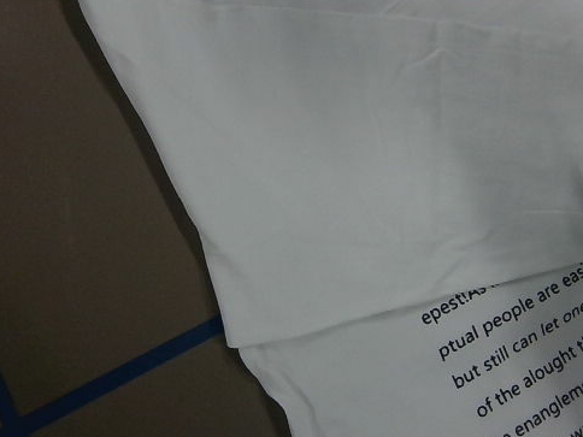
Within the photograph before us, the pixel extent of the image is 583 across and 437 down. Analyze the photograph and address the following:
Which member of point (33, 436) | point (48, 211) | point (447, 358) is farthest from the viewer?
point (447, 358)

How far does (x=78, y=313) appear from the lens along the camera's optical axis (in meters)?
0.310

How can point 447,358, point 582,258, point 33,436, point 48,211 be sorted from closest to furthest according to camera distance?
point 33,436, point 48,211, point 447,358, point 582,258

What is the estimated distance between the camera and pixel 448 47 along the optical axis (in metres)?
0.391

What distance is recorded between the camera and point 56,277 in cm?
31.1

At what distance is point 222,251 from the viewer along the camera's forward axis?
33.0cm

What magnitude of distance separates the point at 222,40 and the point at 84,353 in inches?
8.12

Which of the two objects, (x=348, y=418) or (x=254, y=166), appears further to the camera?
(x=254, y=166)

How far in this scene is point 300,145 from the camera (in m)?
0.354

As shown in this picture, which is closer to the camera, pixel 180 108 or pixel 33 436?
pixel 33 436

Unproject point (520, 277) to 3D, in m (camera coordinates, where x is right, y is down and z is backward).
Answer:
(0.148, 0.038, -0.360)

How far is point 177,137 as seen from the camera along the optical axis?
0.340 m

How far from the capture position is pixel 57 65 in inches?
13.16

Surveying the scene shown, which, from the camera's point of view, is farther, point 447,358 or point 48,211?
point 447,358

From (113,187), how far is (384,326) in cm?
18.0

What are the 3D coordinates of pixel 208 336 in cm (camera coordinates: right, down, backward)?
(-4.7, 6.8, -32.1)

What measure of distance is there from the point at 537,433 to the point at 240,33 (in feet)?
1.032

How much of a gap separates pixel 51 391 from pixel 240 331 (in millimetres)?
106

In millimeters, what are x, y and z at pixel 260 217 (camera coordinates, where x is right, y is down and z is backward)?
(-19, -1, -339)

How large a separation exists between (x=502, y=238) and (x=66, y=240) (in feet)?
0.881

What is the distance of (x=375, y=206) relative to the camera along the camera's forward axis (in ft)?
1.161

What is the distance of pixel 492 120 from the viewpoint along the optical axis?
0.385 m
